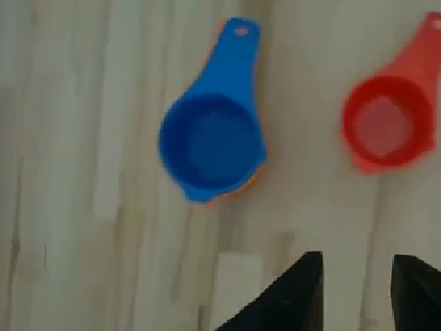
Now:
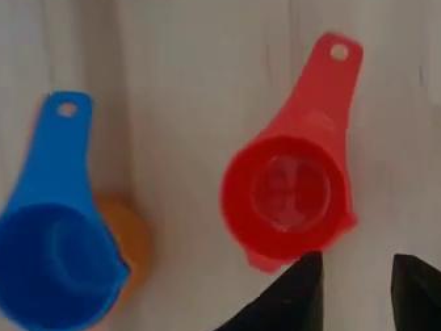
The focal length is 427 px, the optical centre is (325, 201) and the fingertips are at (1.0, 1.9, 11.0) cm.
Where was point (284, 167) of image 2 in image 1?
[385, 103]
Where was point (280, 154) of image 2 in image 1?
[384, 93]
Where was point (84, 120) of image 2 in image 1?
[253, 40]
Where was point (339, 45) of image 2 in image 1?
[440, 20]
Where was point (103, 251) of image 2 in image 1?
[250, 137]
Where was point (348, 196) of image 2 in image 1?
[433, 126]
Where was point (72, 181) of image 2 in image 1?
[239, 82]
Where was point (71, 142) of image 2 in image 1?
[242, 54]
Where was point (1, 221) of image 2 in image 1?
[182, 102]
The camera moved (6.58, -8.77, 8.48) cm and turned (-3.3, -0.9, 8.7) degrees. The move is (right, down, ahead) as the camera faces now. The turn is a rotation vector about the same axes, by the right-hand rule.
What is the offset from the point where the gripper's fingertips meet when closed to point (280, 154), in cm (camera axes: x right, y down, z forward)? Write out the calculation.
In image 1: (384, 93)
Lens distortion: small
Corrected for the turn = (384, 93) rotated by (3.3, 0.9, -8.7) degrees = (373, 58)
Disparity in y = 58 - 154 = -96 px
Pixels from centre = 58 - 201 = -143 px
Depth = (focal length * move down - pixels from centre * move ahead) / disparity = (427 * (-8.77) - (-143) * 8.48) / (-96) = (-3744.79 - (-1212.64)) / (-96) = -2532.15 / (-96) = 26.4 cm
Right of the camera = (x - centre x) * depth / focal length = (280 - 325) * 26.4 / 427 = -2.8 cm
Down from the camera = (y - centre y) * depth / focal length = (154 - 201) * 26.4 / 427 = -2.9 cm
Offset = (right, down, depth) - fingertips = (-2.8, -2.9, 26.4) - (1.0, 1.9, 11.0) = (-3.8, -4.8, 15.4) cm
Would the fingertips close on that exact spot? no
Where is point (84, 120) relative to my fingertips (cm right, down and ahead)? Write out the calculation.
In image 1: (253, 40)
Lens distortion: small
Corrected for the turn = (253, 40) rotated by (3.3, 0.9, -8.7) degrees = (232, 25)
Disparity in x = 232 - 84 = 148 px
Pixels from centre = 232 - 325 = -93 px
Depth = (focal length * move right - pixels from centre * move ahead) / disparity = (427 * 6.58 - (-93) * 8.48) / 148 = (2809.66 - (-788.64)) / 148 = 3598.3 / 148 = 24.3 cm
Right of the camera ≈ -13.9 cm
Down from the camera ≈ -4.7 cm
Offset = (right, down, depth) - fingertips = (-13.9, -4.7, 24.3) - (1.0, 1.9, 11.0) = (-14.9, -6.6, 13.3) cm
Would the fingertips close on that exact spot? no
